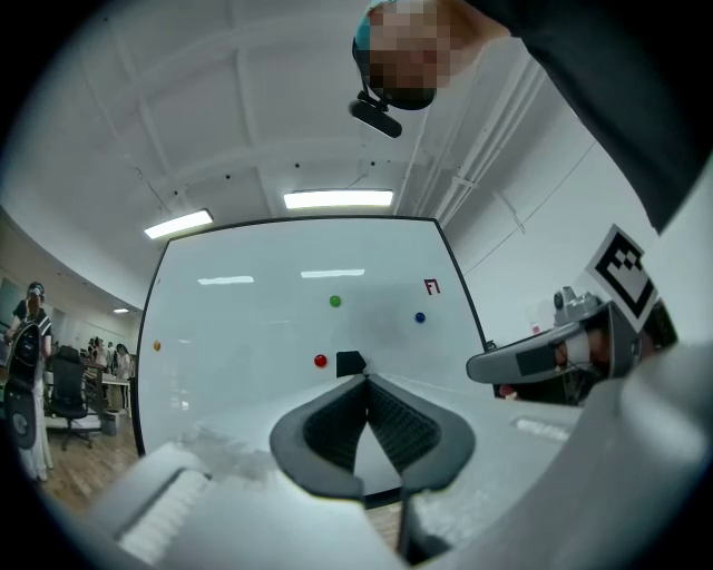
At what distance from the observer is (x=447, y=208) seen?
2075mm

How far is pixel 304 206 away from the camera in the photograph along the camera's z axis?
1.80 metres

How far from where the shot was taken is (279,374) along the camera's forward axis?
36.7 cm

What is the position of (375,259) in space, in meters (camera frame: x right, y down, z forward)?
(0.056, -0.088, 0.544)

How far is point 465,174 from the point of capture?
1.57 meters

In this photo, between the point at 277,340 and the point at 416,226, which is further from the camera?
the point at 416,226

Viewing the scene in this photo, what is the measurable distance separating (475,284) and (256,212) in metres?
3.69

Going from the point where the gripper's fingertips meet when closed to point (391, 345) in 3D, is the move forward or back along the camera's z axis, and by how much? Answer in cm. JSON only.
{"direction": "forward", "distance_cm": 32.4}

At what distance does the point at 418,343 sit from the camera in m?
0.45

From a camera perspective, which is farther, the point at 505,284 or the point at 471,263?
the point at 471,263

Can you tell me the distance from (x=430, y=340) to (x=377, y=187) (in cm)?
248.9

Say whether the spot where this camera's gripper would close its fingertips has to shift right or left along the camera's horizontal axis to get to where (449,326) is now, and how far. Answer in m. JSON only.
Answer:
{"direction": "right", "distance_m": 0.274}

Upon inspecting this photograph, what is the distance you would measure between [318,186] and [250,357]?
2.53m

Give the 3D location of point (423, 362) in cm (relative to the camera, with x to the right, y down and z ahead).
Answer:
(17.9, 20.9, 42.4)

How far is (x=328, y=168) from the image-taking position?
2003 mm

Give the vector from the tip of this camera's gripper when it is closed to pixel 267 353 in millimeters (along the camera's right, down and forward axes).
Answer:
(-241, 118, 274)

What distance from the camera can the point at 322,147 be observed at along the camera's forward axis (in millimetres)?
1730

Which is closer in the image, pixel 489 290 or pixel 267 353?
pixel 267 353

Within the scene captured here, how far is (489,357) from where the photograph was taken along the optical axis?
118 mm

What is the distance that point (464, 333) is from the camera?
476mm

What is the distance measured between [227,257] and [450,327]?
2.509ft

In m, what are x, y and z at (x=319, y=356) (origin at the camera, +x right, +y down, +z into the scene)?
(-0.099, 0.175, 0.395)

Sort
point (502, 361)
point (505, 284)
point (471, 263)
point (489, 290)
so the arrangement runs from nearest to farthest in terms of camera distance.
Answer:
1. point (502, 361)
2. point (505, 284)
3. point (489, 290)
4. point (471, 263)

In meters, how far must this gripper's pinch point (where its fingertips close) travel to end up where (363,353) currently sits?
0.33

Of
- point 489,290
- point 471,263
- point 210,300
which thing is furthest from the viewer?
point 471,263

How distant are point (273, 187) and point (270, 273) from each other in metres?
2.41

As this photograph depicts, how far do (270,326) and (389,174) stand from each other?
2525mm
